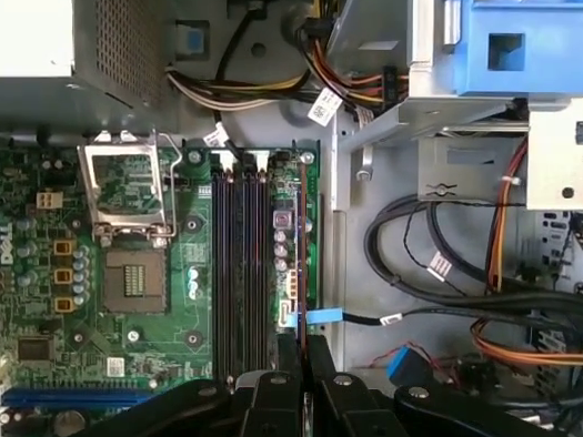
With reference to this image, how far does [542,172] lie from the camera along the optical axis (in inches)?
5.49

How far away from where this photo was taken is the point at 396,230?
302 millimetres

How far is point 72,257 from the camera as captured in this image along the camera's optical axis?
27.5 cm

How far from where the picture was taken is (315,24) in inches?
8.58

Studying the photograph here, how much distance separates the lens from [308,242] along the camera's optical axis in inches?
11.24

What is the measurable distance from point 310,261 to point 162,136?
0.12 metres

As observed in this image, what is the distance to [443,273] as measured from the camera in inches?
11.52

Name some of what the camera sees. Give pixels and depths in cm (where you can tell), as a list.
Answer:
- ram [300,252]
- green motherboard [38,275]: 27.6 cm

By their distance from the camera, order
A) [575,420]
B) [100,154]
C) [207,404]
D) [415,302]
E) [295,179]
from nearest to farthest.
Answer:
[207,404]
[575,420]
[100,154]
[295,179]
[415,302]

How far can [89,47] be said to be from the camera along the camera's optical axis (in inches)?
5.67

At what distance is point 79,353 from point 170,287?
0.245 feet

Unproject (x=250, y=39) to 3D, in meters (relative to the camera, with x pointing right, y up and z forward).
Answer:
(-0.027, 0.117, 0.283)

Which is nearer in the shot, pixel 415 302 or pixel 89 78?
pixel 89 78

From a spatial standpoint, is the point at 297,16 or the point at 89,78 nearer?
the point at 89,78

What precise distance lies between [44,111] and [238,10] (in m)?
0.14

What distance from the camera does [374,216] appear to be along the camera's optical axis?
0.30 meters

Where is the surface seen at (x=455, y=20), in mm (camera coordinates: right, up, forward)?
(49, 59, 130)
